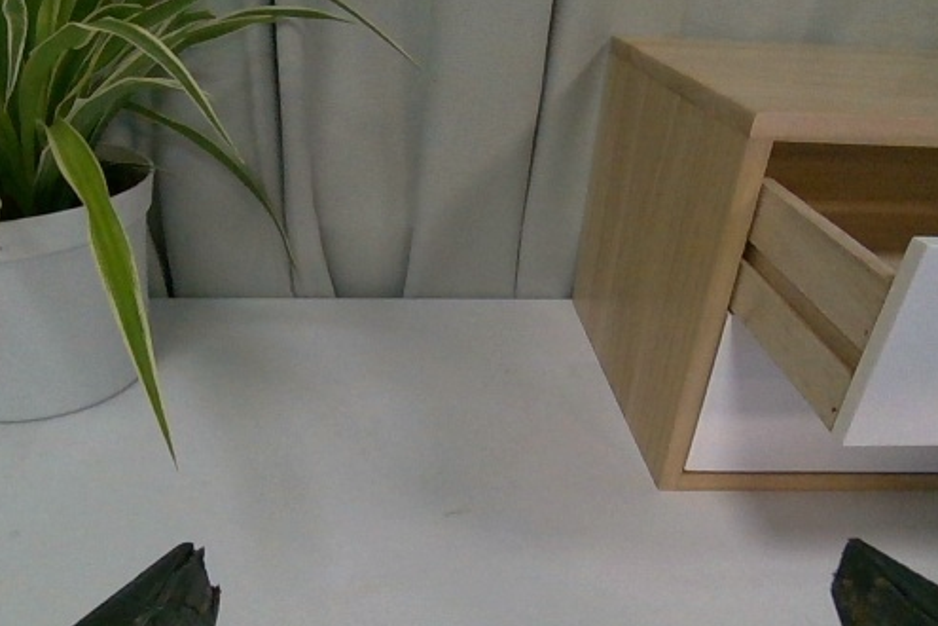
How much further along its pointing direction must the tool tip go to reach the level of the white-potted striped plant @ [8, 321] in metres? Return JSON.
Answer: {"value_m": 0.319}
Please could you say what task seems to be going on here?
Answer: The gripper may be about to use or close the open drawer, though the photo doesn't make the task certain.
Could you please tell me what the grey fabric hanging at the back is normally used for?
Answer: It looks like a curtain, which is normally used to block light or give privacy.
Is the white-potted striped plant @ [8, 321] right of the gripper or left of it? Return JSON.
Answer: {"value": "left"}
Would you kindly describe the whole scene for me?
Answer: A leafy green plant with pale-edged leaves stands in a white pot on the left of a white surface, and a wooden cabinet with an open, white-fronted drawer is on the right. Grey pleated fabric hangs behind them. Two dark gripper tips show at the bottom corners.
